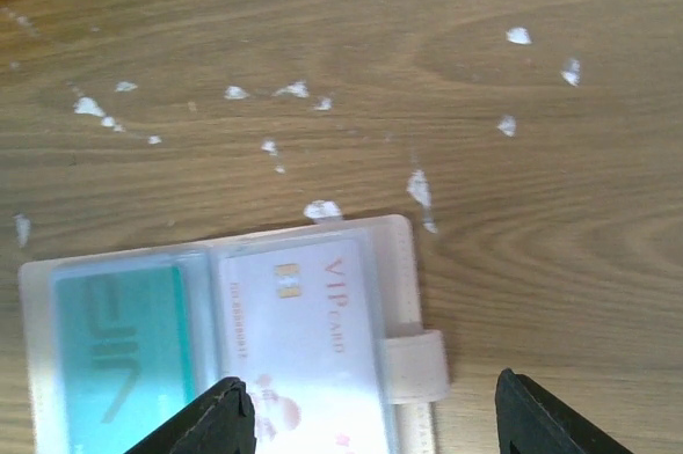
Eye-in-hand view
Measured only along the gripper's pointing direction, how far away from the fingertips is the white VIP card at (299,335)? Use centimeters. 5.4 cm
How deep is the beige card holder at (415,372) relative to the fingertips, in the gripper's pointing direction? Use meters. 0.041 m
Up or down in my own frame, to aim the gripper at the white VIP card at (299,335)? Down
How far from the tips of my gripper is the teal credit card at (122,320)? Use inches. 4.7 in
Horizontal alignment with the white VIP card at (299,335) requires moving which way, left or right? Left
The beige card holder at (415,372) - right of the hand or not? Yes
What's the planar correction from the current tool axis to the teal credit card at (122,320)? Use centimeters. Left 9.4 cm and down 2.7 cm
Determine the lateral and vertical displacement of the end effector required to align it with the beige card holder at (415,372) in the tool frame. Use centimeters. Right 1.3 cm and down 2.8 cm
